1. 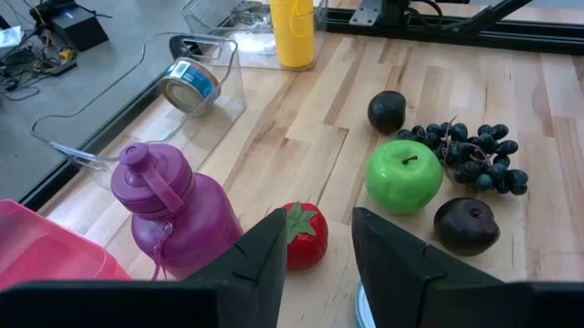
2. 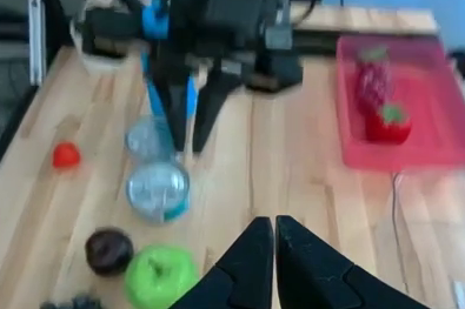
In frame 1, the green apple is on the right.
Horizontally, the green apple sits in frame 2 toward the left.
